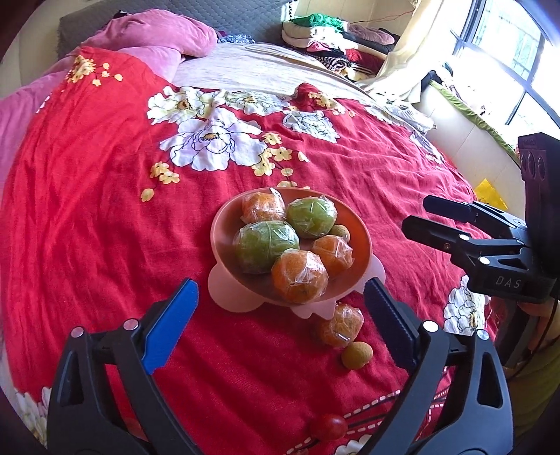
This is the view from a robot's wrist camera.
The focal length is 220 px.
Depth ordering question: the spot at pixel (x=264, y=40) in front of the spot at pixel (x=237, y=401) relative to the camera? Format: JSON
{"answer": false}
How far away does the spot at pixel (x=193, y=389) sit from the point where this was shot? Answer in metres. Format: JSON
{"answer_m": 0.111}
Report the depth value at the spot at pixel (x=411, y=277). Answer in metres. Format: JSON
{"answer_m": 0.201}
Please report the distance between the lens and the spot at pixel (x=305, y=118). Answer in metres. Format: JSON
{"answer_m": 0.358}
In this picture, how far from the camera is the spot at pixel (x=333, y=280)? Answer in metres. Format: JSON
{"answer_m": 0.187}
